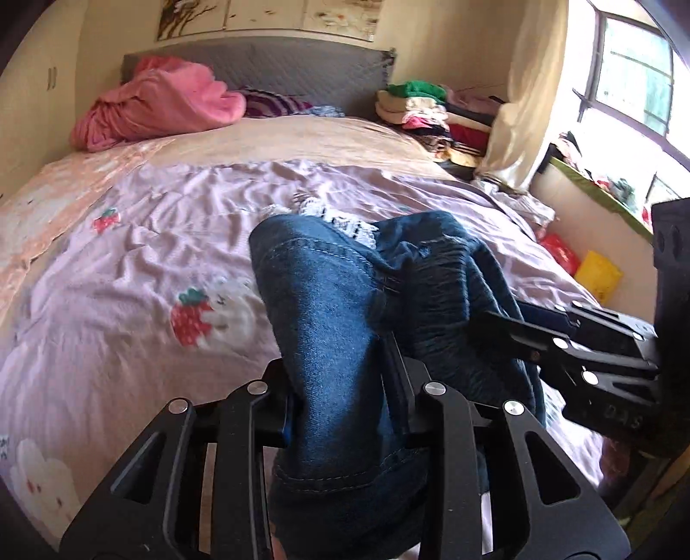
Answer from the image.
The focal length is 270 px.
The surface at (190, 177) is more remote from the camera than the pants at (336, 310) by 34.9 centimetres.
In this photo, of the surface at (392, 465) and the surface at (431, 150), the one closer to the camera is the surface at (392, 465).
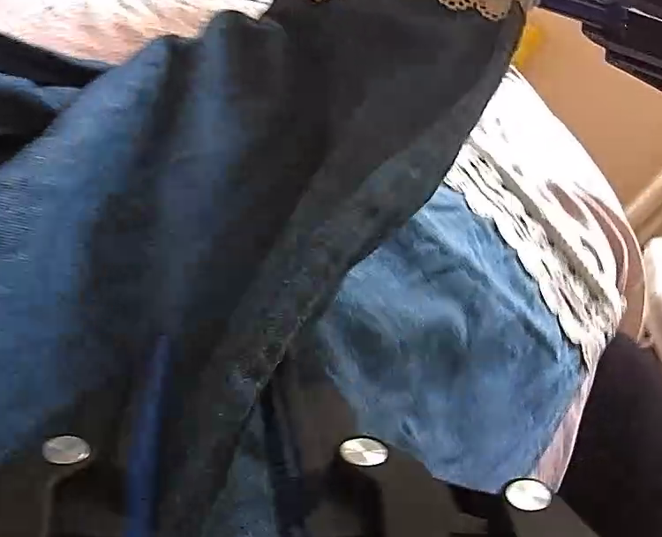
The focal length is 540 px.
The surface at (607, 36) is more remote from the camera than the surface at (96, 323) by 10.7 centimetres.
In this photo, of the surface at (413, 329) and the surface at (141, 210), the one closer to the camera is the surface at (141, 210).
